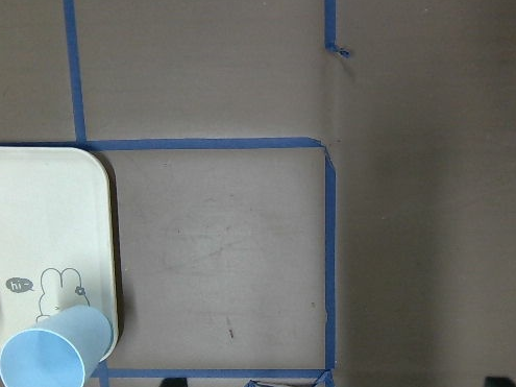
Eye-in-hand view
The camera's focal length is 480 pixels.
L/R of the cup located at 48,361 w.r.t. gripper = left
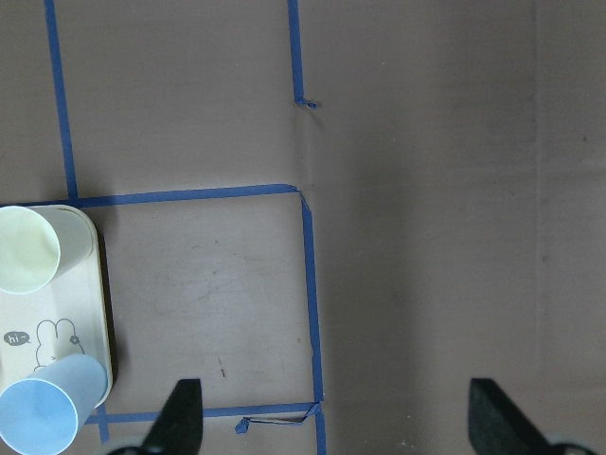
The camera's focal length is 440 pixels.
L/R of the cup located at 44,407 w.r.t. gripper = left
